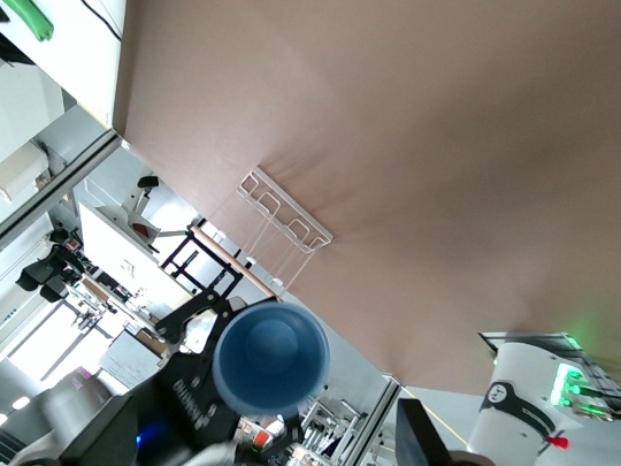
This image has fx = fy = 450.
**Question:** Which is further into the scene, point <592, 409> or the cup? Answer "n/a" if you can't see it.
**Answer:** Point <592, 409>

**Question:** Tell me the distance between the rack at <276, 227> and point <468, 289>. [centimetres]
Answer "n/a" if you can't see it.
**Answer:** 47.3 centimetres

